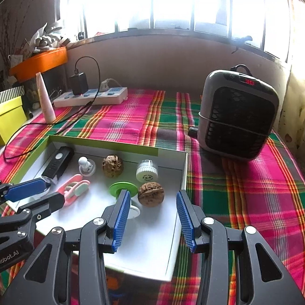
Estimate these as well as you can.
How far apart, point to point, are the white knob at (86, 165) and the black bike light at (59, 164)?
Approximately 48 mm.
Estimate, in the real 3D scene, the distance from the pink clip at (74, 187) to the pink tube at (45, 100).
Approximately 279 mm.
What distance separates the small white jar at (147, 171) from the grey heater at (237, 115)?
Approximately 139 mm.
is the pink clip at (74, 187) behind the pink tube at (45, 100) depth-wise
Reply YES or NO.
NO.
does the grey heater at (237, 115) sit closer to the lens than point (127, 127) does
Reply YES or NO.
YES.
Report the depth value at point (220, 65).
Approximately 398 mm.
